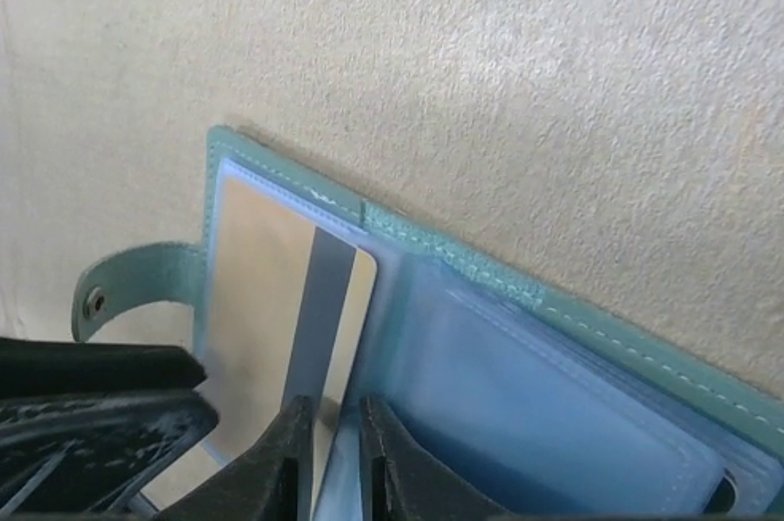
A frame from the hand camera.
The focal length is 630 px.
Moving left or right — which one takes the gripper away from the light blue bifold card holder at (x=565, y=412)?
Left
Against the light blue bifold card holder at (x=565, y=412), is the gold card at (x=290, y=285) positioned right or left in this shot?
Left
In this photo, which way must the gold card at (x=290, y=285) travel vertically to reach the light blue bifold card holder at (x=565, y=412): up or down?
Down
